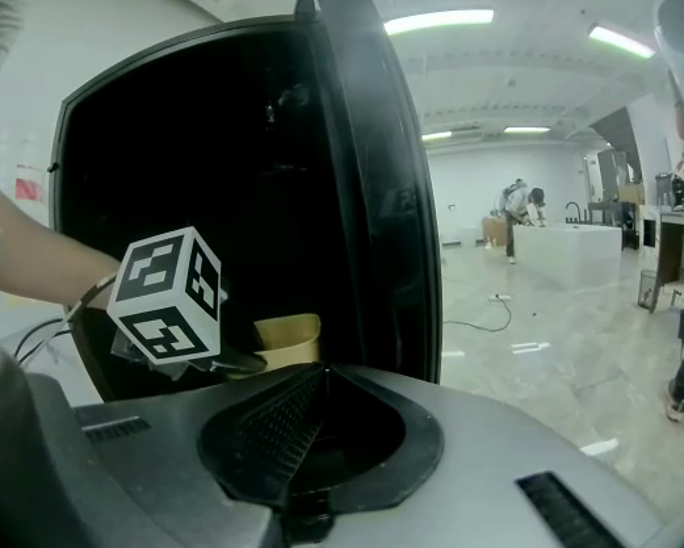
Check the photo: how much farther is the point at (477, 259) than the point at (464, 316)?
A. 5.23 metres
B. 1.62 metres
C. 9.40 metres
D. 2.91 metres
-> B
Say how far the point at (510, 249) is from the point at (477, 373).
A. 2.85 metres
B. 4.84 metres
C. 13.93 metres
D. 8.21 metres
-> A
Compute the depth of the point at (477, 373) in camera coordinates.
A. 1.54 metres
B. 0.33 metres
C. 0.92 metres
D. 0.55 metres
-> C
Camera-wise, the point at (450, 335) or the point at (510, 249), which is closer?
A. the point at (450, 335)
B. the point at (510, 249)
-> A
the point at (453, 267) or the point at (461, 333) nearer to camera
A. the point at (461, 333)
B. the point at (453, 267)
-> A
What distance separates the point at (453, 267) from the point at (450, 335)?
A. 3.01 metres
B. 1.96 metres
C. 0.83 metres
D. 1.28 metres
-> B
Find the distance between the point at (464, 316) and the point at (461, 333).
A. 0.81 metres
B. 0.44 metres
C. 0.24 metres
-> C
